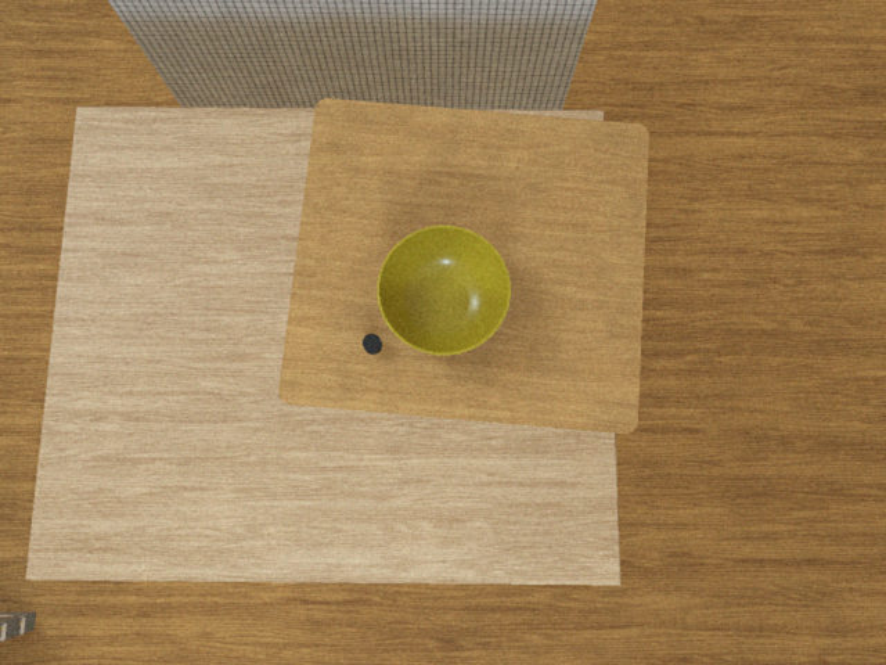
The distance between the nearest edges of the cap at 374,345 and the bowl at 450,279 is 28 millimetres.
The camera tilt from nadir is 11°.
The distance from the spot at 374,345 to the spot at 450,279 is 140 millimetres.
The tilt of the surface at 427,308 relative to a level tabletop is 1°.
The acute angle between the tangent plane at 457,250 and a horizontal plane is 56°.
